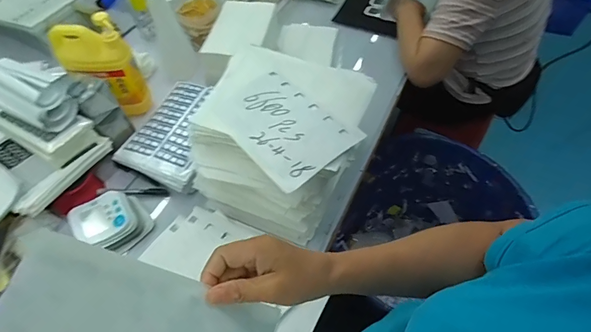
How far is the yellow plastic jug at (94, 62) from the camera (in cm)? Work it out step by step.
Edge pixels: (74, 24), (135, 116)
Physical size: about 24.6 cm
Apparent size = sqrt((135 - 74)^2 + (116 - 24)^2) = 110 px
Focal length: about 370 px
Depth = focal length * physical size / apparent size = 370 * 24.6 / 110 = 82.7 cm
